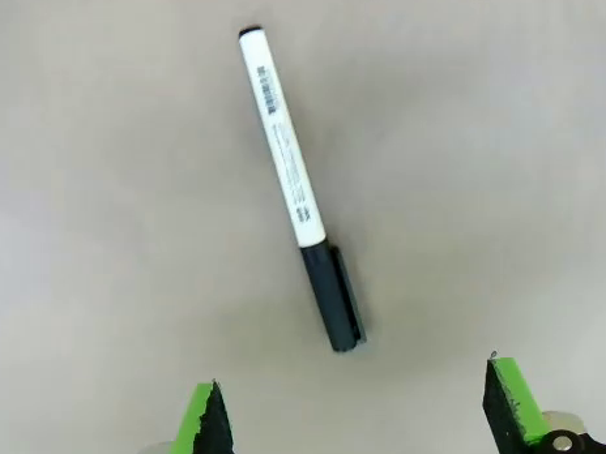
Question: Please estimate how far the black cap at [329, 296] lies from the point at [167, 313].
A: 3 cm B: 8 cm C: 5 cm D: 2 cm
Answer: B

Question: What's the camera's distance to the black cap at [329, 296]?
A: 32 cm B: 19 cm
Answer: B

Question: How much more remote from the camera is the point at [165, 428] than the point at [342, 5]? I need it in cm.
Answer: 6 cm

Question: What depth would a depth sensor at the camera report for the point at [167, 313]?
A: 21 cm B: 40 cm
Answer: A

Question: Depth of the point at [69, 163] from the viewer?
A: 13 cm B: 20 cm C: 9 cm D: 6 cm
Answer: B

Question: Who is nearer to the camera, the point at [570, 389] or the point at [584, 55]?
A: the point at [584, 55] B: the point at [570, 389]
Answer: A

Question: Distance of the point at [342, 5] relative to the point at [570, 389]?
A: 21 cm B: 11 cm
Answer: A

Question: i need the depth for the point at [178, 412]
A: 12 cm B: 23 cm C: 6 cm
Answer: B

